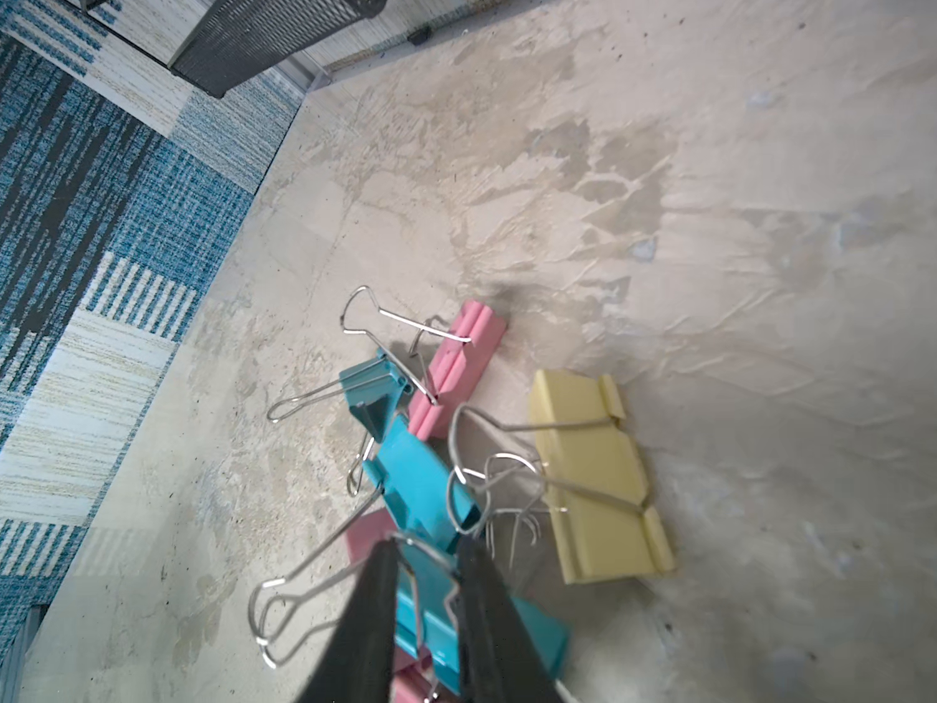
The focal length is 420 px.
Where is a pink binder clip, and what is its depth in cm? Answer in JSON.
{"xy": [458, 363], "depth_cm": 15.4}
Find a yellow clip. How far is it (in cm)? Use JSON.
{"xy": [612, 542], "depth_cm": 10.2}
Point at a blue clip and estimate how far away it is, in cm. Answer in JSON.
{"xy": [442, 640], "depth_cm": 11.7}
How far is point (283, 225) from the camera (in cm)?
40.5
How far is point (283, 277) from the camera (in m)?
0.361
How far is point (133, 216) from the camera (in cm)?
49.7
